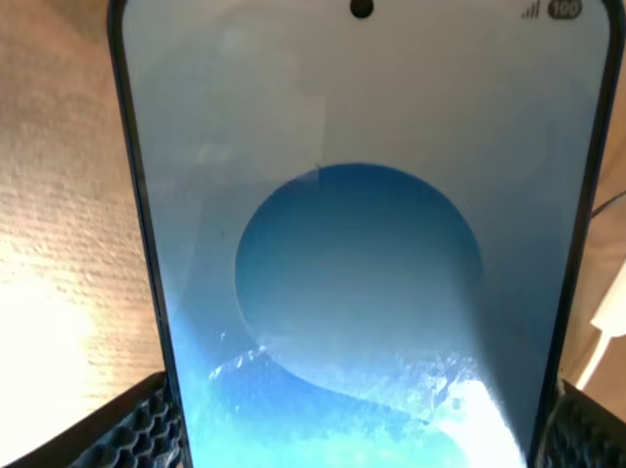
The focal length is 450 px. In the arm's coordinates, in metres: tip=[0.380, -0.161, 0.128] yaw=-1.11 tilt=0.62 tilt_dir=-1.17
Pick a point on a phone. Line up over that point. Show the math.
Phone: pixel (366, 134)
Where the gripper would land: (361, 403)
Error right in the picture ≈ 0.002 m
Error up in the picture ≈ 0.057 m
Picture right, in the arm's axes = (cos(yaw), sin(yaw)) = (cos(-1.11), sin(-1.11)) = (0.445, -0.896)
Picture up, in the arm's axes = (-sin(yaw), cos(yaw)) = (0.896, 0.445)
Move = error right × picture right + error up × picture up = 0.002 × (0.445, -0.896) + 0.057 × (0.896, 0.445) = (0.052, 0.024) m
New position = tip + move = (0.380, -0.161) + (0.052, 0.024) = (0.432, -0.137) m
Distance to move = √(0.052² + 0.024²) = 0.057 m
Lined up before the move (within 0.02 m)? 0.057 ≥ 0.02, so no
